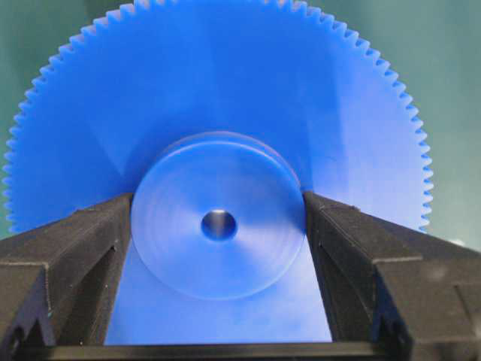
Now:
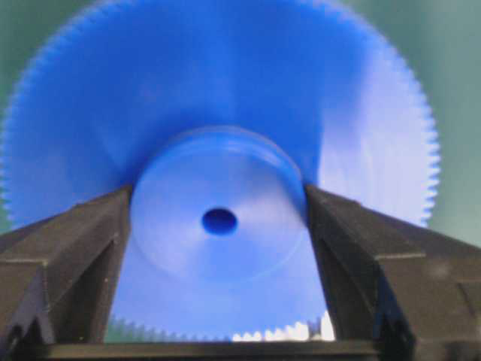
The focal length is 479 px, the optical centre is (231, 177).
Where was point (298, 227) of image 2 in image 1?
moved
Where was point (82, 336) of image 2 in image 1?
on the gripper
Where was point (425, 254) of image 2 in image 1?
on the gripper
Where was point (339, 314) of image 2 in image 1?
on the gripper
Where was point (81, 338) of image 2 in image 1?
on the gripper
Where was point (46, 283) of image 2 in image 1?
on the gripper
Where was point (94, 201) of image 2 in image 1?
moved
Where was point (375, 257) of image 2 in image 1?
on the gripper
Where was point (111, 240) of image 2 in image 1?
on the gripper
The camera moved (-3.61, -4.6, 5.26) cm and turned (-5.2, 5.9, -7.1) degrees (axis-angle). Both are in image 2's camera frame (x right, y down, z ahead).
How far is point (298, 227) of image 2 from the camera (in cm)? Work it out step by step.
Match in image 1: it moved, so can't triangulate
Depth ≈ 16.4 cm
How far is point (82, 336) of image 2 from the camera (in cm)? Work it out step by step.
Match in image 1: it moves with the camera, so can't triangulate
Depth ≈ 12.5 cm
